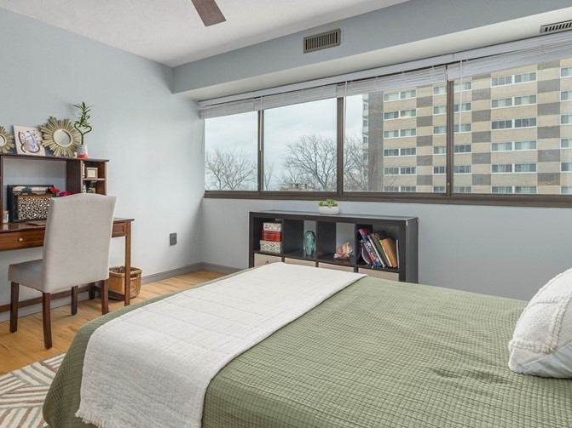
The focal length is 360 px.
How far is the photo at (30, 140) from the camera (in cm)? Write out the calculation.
Opposite edges: (14, 140), (42, 140)
Actual size ≈ 22.6 cm
Size in the image = 42 − 14 = 28 px
Depth = focal length × actual size ÷ size in the image = 360 × 22.6 ÷ 28 = 290.6 cm
